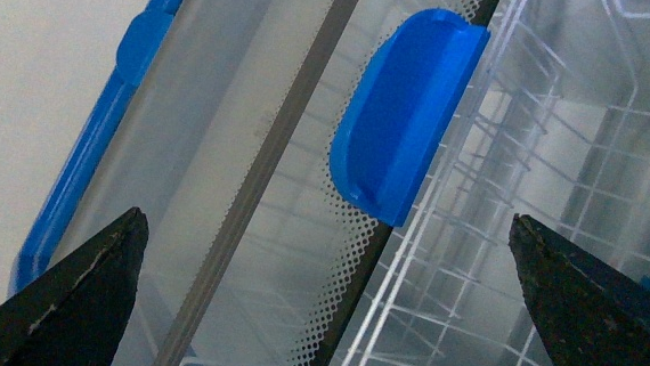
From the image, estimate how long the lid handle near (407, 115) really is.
The maximum extent of the lid handle near (407, 115) is roughly 8.0 centimeters.
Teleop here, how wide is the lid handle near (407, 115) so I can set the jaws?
The width across the lid handle near (407, 115) works out to 3.7 centimeters.
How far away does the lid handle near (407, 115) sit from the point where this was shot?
The lid handle near (407, 115) is at a depth of 17.0 centimeters.
